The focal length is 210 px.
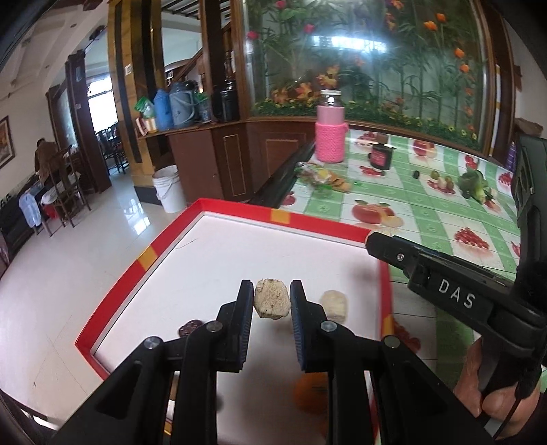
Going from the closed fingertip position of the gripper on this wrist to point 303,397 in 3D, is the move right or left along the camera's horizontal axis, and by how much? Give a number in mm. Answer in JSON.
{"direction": "right", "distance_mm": 22}

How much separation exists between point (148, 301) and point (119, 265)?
1.509 m

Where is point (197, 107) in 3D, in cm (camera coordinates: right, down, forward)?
(-54.0, -90.2, 128.0)

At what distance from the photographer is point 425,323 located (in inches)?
6.35

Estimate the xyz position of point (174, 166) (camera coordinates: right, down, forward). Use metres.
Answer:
(-0.907, -0.611, 1.761)

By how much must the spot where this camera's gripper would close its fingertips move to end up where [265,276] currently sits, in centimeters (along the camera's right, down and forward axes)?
(-0.6, 1.2, 9.1)

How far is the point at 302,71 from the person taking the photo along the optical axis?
1047mm

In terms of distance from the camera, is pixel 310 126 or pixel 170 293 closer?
pixel 170 293

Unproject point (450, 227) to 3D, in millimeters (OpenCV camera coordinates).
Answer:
(316, -7, 274)

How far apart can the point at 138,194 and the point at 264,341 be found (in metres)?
2.379

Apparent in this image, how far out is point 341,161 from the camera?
50.5 cm

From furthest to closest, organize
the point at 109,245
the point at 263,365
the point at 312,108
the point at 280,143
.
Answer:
the point at 109,245, the point at 280,143, the point at 312,108, the point at 263,365

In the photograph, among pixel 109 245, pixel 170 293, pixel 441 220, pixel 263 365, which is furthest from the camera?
pixel 109 245

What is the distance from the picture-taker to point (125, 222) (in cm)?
173.3

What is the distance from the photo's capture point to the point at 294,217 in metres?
0.266

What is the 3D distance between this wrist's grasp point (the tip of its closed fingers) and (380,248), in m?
0.086

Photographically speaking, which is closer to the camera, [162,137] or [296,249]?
[296,249]

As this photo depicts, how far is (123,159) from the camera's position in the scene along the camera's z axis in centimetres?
310.4

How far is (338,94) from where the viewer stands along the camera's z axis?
0.398m

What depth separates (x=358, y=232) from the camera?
9.64 inches

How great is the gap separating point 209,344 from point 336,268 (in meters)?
0.188

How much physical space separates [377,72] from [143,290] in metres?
1.507

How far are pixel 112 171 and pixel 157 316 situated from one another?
14.440 feet

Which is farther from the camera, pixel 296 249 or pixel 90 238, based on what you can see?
pixel 90 238

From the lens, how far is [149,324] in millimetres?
169

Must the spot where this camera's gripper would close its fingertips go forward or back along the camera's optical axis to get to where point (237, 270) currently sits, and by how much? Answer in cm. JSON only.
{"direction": "forward", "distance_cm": 9.7}

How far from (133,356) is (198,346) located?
0.084ft
